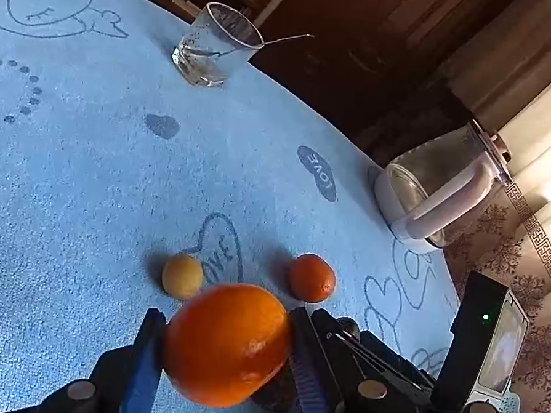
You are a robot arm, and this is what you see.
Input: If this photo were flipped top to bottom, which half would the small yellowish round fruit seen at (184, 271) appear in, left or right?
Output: left
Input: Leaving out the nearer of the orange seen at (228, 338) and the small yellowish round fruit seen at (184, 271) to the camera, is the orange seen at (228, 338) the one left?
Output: no
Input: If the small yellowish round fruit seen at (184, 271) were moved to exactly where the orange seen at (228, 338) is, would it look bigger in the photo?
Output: yes
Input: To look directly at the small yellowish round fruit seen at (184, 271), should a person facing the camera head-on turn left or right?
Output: right
